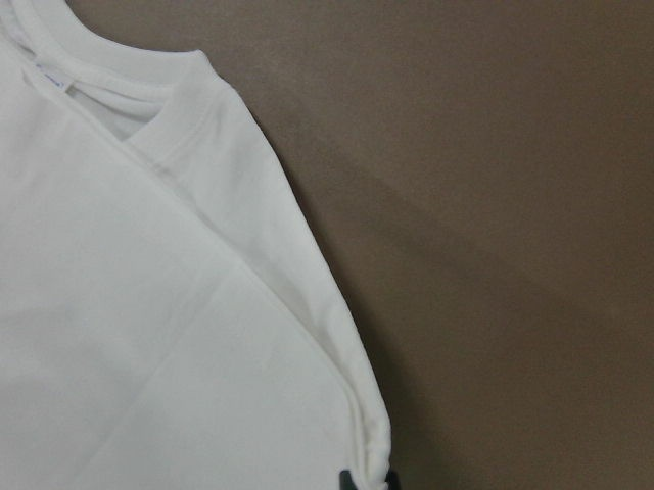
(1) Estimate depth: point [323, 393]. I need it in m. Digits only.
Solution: 0.186
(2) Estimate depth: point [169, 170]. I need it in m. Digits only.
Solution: 0.233
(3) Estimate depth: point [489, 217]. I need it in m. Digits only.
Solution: 0.200
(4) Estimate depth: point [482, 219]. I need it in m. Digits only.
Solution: 0.201
